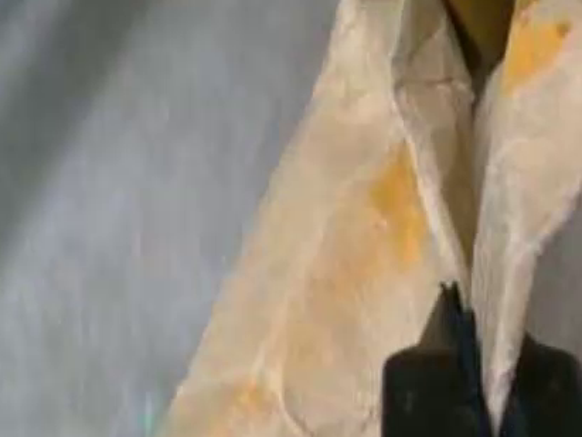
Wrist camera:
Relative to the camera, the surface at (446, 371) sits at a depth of 11.1 centimetres.
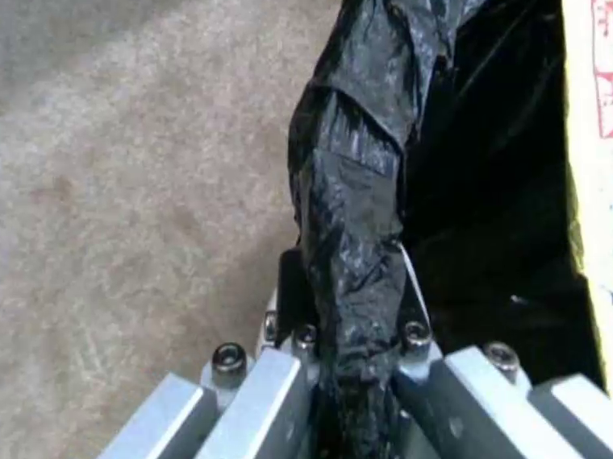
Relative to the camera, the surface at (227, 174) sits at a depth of 42.1 centimetres.
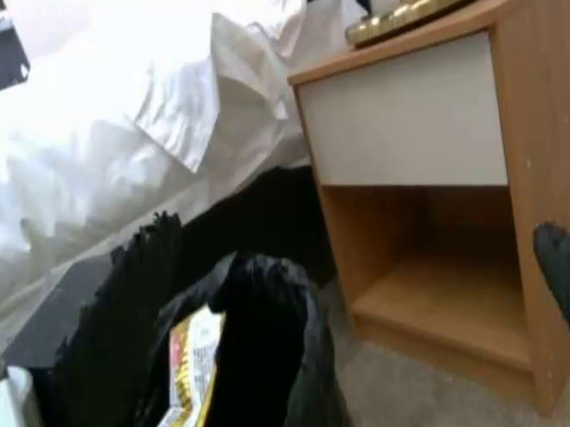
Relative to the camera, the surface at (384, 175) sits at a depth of 67.4 centimetres.
